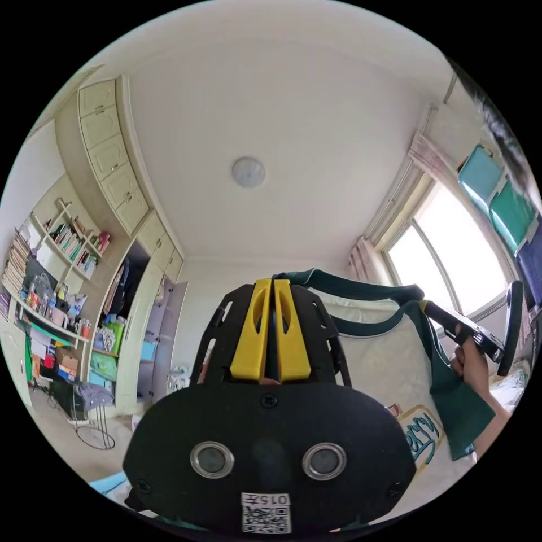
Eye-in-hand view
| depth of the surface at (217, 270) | 11.2 ft. |
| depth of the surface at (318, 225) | 9.4 ft. |
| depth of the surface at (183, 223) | 8.7 ft. |
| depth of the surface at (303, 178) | 6.8 ft. |
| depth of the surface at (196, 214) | 8.3 ft. |
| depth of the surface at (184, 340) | 8.2 ft. |
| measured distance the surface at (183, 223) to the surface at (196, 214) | 1.3 ft. |
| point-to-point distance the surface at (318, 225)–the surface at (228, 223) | 5.5 ft. |
